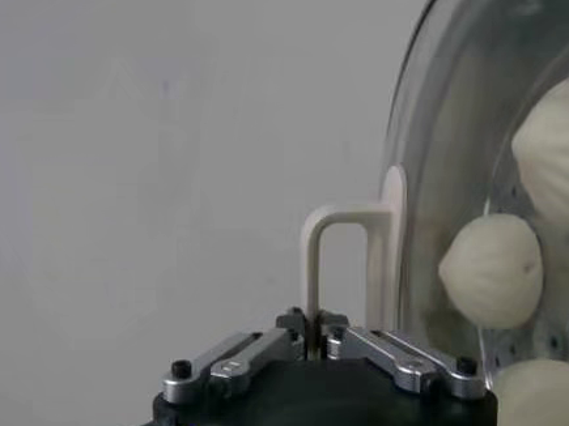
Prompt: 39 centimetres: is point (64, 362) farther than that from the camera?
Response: yes

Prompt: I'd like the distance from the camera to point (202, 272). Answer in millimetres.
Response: 526 millimetres

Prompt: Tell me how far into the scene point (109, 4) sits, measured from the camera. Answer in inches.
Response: 19.6 inches

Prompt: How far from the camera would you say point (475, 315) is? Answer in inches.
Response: 11.0 inches

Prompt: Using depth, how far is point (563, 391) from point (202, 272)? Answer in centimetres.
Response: 39.0 centimetres

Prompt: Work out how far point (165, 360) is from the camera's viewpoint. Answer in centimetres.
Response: 53.6 centimetres

